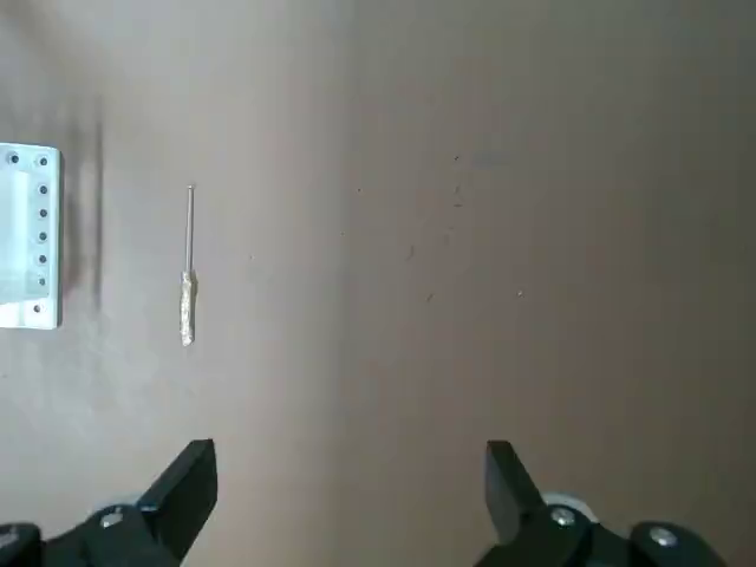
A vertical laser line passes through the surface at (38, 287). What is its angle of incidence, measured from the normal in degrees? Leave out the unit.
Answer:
5
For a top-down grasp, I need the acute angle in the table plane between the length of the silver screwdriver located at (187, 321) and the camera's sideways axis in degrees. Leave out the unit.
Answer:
88
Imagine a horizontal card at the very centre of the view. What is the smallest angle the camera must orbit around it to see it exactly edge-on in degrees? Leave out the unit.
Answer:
85
